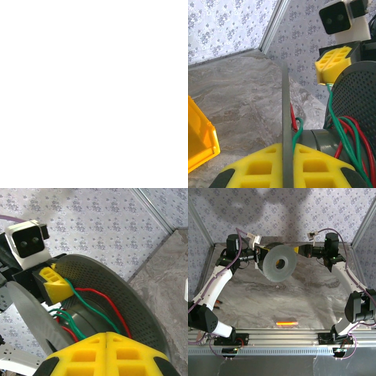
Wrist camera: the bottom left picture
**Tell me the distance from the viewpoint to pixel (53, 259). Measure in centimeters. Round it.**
27 cm.

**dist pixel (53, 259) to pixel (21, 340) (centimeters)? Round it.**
75 cm.

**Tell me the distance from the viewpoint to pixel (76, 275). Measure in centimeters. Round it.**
18 cm.

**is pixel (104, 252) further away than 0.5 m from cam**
Yes.

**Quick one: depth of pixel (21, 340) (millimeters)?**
843 mm.

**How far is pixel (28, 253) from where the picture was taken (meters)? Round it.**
0.23 m.

